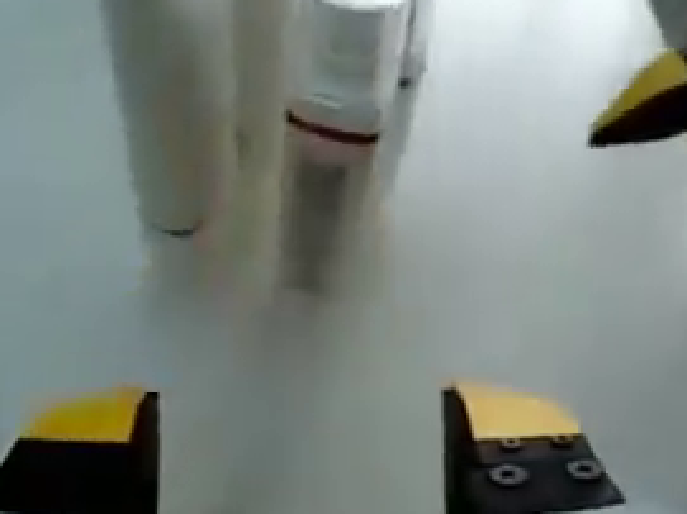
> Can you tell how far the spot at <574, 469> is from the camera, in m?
Its depth is about 0.081 metres.
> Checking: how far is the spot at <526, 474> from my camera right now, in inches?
3.2 inches or so.
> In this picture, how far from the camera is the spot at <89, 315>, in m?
0.185 metres or so.
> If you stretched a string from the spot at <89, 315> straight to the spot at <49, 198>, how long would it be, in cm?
Close to 6.8 centimetres.
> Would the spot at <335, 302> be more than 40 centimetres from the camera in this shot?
nope
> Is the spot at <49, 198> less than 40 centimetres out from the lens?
yep
